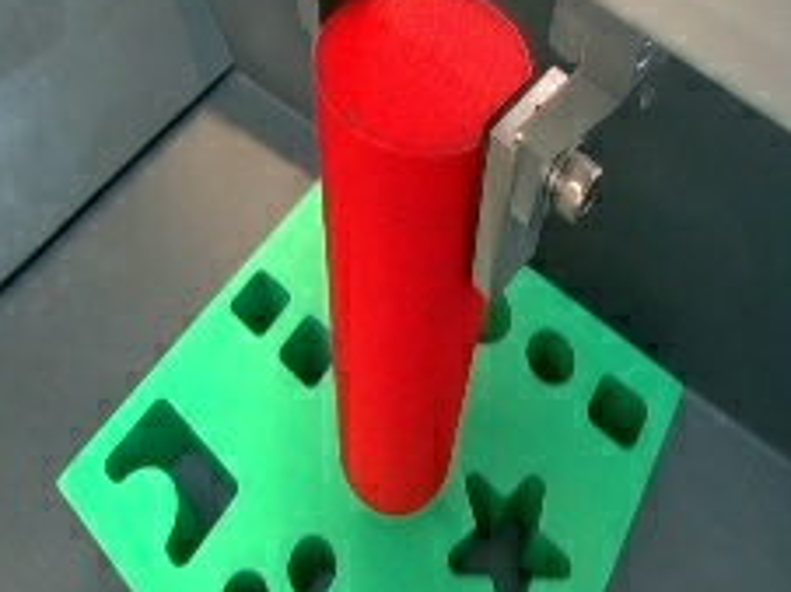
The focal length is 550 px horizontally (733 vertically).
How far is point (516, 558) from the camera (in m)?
0.296
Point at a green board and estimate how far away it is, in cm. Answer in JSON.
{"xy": [218, 492], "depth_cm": 30.9}
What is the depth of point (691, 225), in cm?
30.6
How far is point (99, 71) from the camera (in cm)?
41.3
